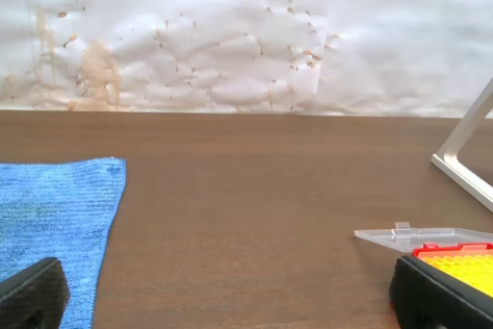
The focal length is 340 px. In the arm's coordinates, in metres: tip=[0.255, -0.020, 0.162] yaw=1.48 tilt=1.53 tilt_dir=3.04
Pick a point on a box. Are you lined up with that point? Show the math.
Box: at (492, 271)
Spot straight below the gripper: below the picture
Offset right in the picture ≈ 0.222 m
Offset up in the picture ≈ 0.137 m
Picture right, in the arm's axes = (cos(yaw), sin(yaw)) = (cos(1.48), sin(1.48)) = (0.091, 0.996)
Picture up, in the arm's axes = (-sin(yaw), cos(yaw)) = (-0.996, 0.091)
Move = offset right × picture right + offset up × picture up = 0.222 × (0.091, 0.996) + 0.137 × (-0.996, 0.091) = (-0.116, 0.234) m
Target = tip + move = (0.255, -0.020) + (-0.116, 0.234) = (0.139, 0.214) m
Distance to move = √((-0.116)² + 0.234²) = 0.261 m
Lined up (within 0.02 m)? 0.261 ≥ 0.02, so no
